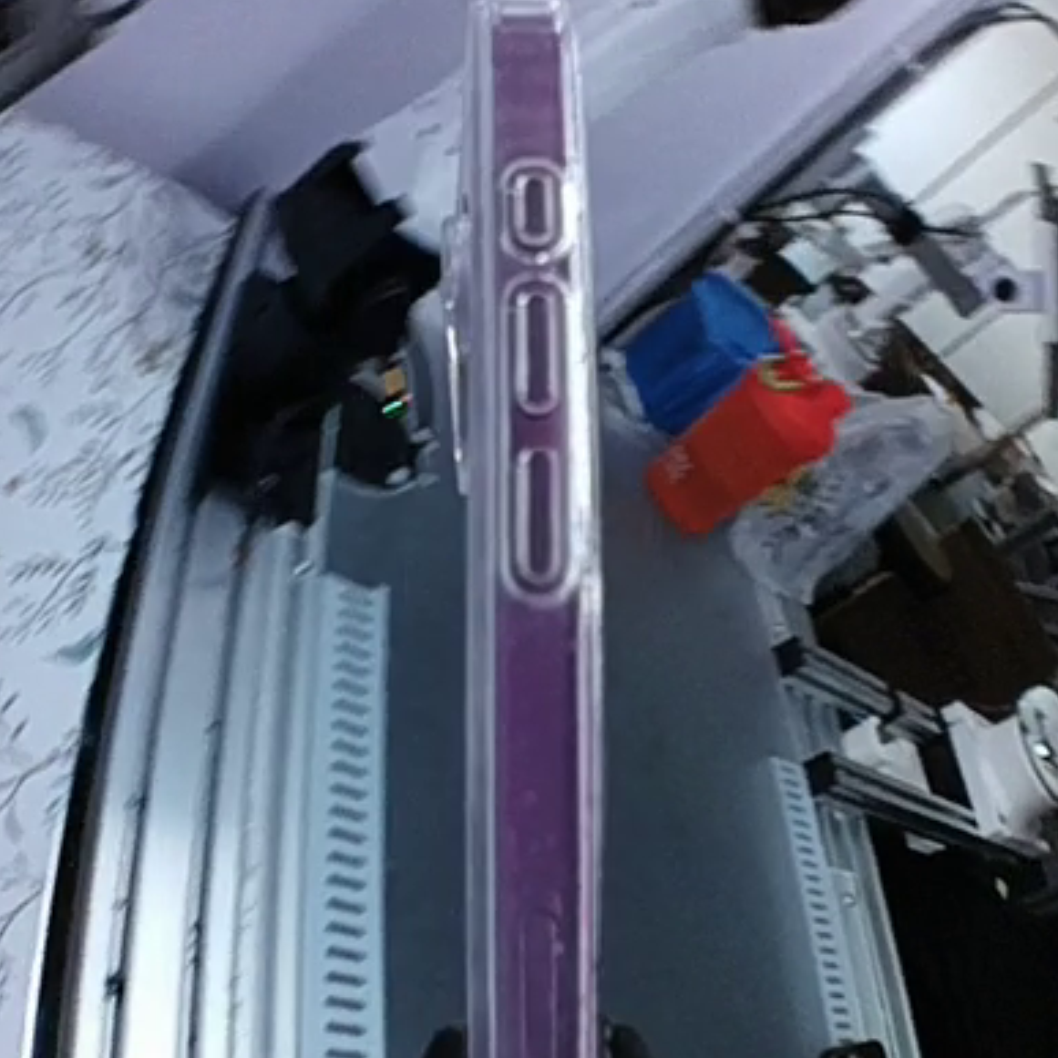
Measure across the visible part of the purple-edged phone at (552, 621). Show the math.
Actual span ≈ 1.0 cm
Opposite edges: (470, 624), (601, 620)
Span in the image = √((601 − 470)² + (624 − 620)²) = 131 px
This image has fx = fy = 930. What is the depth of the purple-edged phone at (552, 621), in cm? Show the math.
Depth = focal length × actual span ÷ span in the image = 930 × 1.0 ÷ 131 = 7.1 cm
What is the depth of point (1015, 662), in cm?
244.9
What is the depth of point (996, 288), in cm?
70.9
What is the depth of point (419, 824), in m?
0.426
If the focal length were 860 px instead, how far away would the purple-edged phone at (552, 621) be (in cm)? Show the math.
Depth = focal length × actual span ÷ span in the image = 860 × 1.0 ÷ 131 = 6.6 cm
